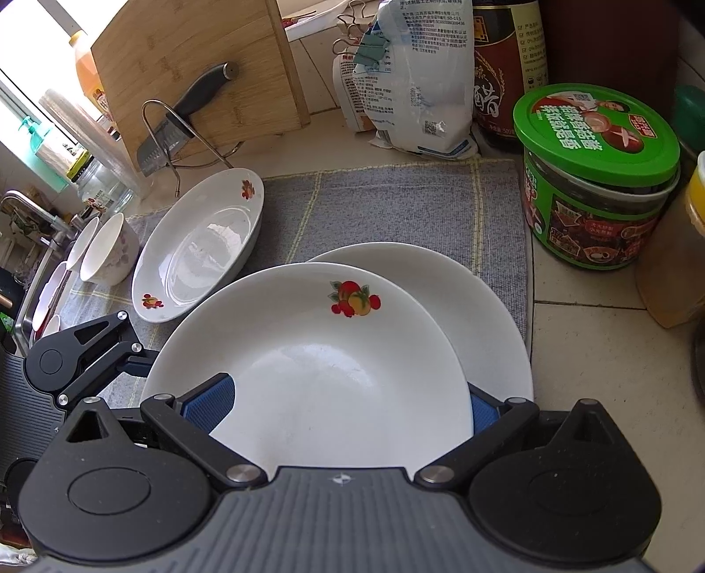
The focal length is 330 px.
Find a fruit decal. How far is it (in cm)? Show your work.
Pixel: (357, 301)
Opposite edges: (354, 281), (354, 314)
Span in pixels = 314 - 281 = 33 px
True span ~ 1.6 cm
Distance = focal length * true span / span in pixels = 330 * 1.6 / 33 = 16.0 cm
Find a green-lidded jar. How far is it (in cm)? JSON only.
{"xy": [599, 176], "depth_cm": 10.3}
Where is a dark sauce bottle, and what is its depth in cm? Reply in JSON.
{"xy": [507, 66], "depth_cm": 15.6}
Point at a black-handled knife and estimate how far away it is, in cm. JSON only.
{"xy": [185, 115], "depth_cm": 28.5}
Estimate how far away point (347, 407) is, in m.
0.150
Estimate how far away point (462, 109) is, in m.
0.194
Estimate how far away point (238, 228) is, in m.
0.305
